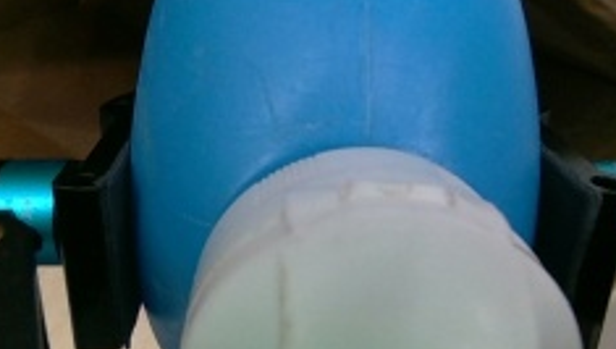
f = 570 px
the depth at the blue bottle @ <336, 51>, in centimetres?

7.7 centimetres

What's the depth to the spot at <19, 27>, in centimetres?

17.3 centimetres

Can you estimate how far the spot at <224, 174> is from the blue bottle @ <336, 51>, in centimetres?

2.3 centimetres

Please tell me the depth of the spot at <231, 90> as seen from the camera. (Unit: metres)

0.078 metres

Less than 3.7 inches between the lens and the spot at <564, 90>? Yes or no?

no

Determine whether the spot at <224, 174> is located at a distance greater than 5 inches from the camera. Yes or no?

no

